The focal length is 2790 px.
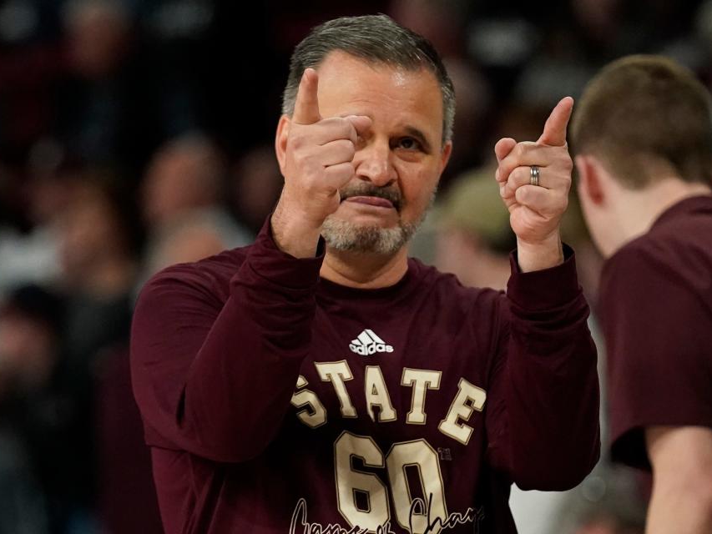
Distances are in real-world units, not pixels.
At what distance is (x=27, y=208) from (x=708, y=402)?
11.5 m

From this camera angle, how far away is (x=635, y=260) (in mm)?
6209

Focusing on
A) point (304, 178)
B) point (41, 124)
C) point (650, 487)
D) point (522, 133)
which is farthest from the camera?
point (41, 124)

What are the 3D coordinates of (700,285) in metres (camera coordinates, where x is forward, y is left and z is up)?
(6.03, -0.74, -0.04)

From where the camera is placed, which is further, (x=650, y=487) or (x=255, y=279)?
(x=650, y=487)

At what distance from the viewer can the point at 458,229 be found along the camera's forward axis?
9.40m

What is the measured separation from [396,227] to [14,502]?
708 cm

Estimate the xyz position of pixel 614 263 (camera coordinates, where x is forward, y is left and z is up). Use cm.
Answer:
(633, -59, 1)

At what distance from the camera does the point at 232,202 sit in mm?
14975

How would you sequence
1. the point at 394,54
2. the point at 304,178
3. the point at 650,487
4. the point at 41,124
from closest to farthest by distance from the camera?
the point at 304,178
the point at 394,54
the point at 650,487
the point at 41,124

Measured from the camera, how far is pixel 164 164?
14.9 meters

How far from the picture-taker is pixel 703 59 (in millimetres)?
14106

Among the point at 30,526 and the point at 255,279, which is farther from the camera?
the point at 30,526

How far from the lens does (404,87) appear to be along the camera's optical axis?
18.0 feet

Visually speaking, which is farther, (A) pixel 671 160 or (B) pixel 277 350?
(A) pixel 671 160

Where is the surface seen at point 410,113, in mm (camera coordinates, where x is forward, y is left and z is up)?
(5461, -106, 300)

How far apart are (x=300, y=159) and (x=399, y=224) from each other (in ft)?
2.94

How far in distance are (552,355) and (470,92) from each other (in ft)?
30.0

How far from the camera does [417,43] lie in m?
5.68

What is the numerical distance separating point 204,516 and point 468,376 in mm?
635

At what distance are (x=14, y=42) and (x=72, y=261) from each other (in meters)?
4.98

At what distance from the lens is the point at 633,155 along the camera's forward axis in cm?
680

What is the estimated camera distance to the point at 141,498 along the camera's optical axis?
10943mm
